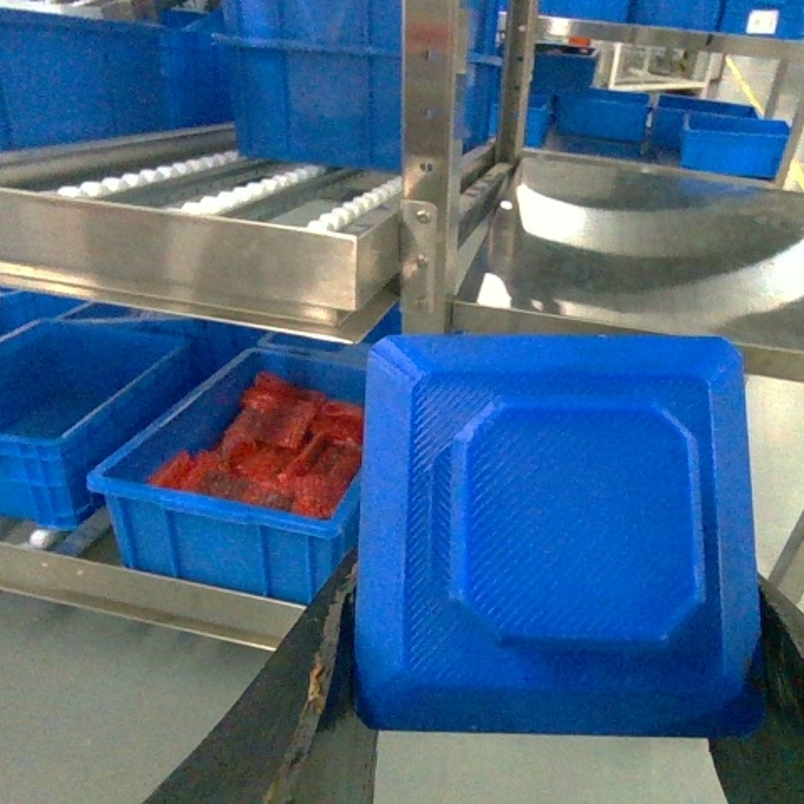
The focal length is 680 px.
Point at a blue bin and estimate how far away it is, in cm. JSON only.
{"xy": [556, 556], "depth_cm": 7.0}
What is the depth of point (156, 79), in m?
1.043
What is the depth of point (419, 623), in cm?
7.1
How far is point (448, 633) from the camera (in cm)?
7.1
